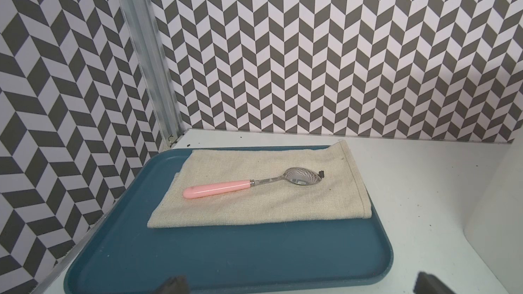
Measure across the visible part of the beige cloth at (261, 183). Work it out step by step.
Physical span ≈ 26.5 cm
Edges: (168, 189), (361, 178)
Apparent span = √((361 − 168)² + (189 − 178)²) = 193 px
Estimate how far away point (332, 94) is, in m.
0.475
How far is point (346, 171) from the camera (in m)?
0.340
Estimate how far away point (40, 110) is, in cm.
27.1
